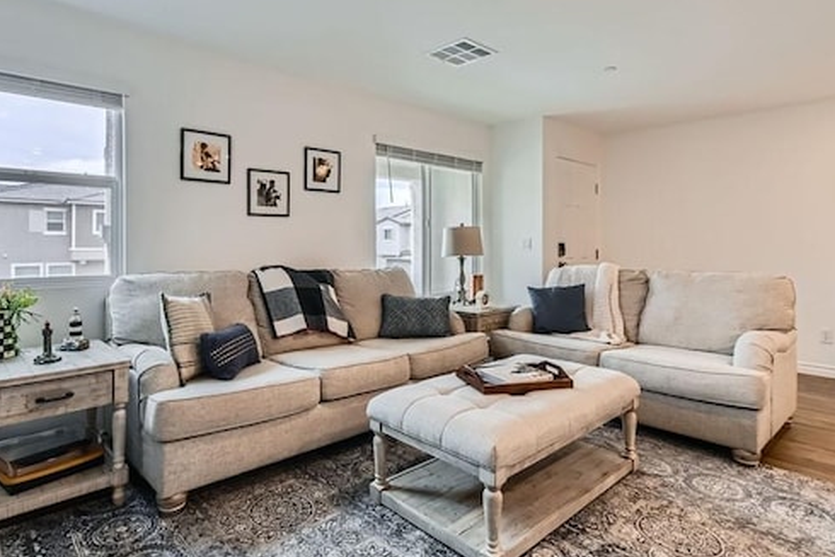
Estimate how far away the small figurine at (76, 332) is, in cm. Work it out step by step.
Edges: (78, 308), (62, 351)
Real size ≈ 21.6 cm
Apparent size = √((78 − 62)² + (351 − 308)²) = 46 px
Focal length ≈ 490 px
Distance = focal length × real size / apparent size = 490 × 21.6 / 46 = 230.1 cm
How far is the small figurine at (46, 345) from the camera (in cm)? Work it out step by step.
Edges: (44, 321), (56, 362)
Real size ≈ 18.4 cm
Apparent size = √((56 − 44)² + (362 − 321)²) = 43 px
Distance = focal length × real size / apparent size = 490 × 18.4 / 43 = 209.7 cm
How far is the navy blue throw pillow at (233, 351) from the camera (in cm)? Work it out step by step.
Edges: (198, 351), (259, 352)
Real size ≈ 30.1 cm
Apparent size = √((259 − 198)² + (352 − 351)²) = 61 px
Distance = focal length × real size / apparent size = 490 × 30.1 / 61 = 241.8 cm
